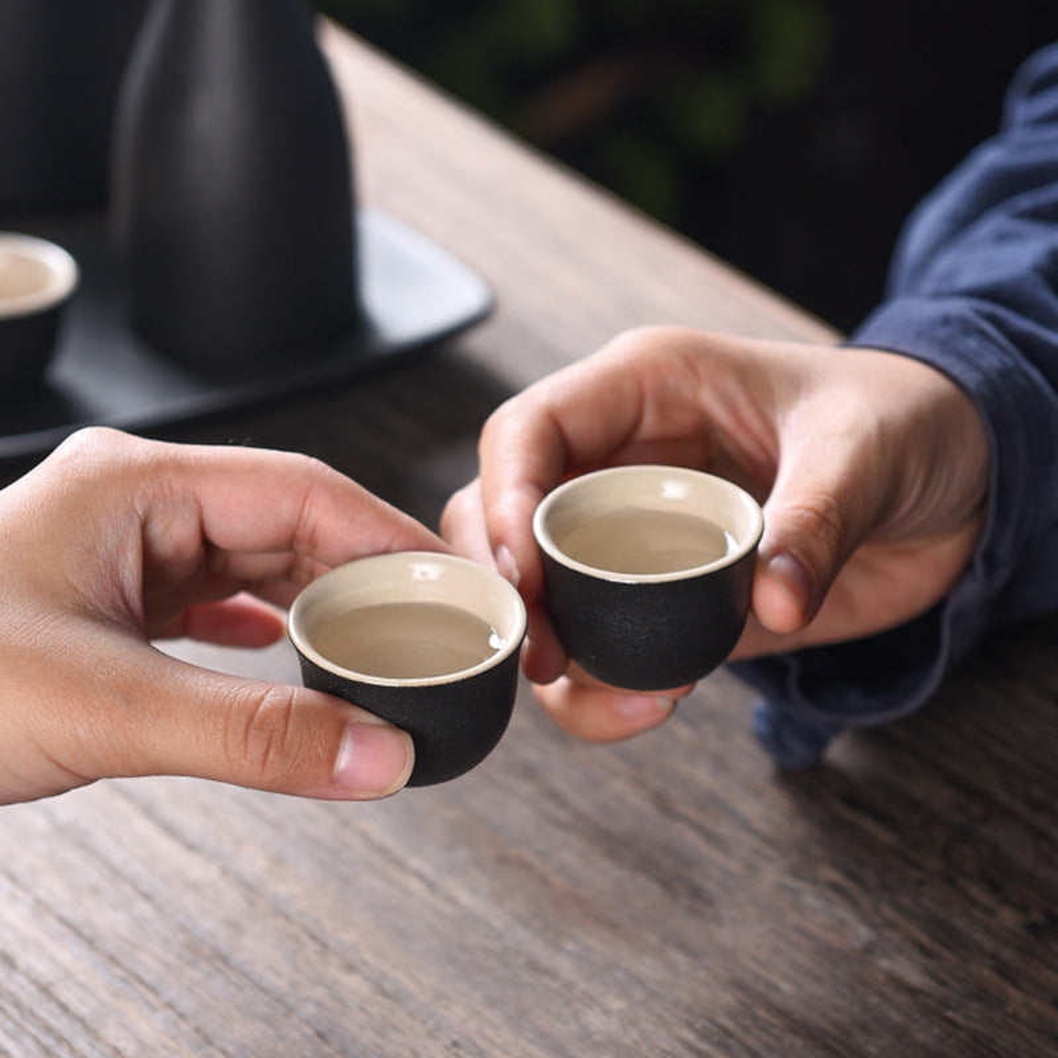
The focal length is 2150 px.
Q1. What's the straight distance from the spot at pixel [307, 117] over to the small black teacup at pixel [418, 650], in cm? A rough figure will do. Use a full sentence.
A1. A string stretched from the spot at pixel [307, 117] to the small black teacup at pixel [418, 650] would measure 22 centimetres.

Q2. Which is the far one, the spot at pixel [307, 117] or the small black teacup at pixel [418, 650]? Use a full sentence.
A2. When the spot at pixel [307, 117] and the small black teacup at pixel [418, 650] are compared by camera distance, the farther is the spot at pixel [307, 117].

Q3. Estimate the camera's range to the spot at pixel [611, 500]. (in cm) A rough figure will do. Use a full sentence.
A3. The depth of the spot at pixel [611, 500] is 49 centimetres.

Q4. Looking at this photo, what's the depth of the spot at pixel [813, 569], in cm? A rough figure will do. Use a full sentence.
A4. The spot at pixel [813, 569] appears at a camera distance of 47 centimetres.

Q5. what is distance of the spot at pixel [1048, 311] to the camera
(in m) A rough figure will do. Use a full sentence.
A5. The distance between the lens and the spot at pixel [1048, 311] is 0.57 metres.

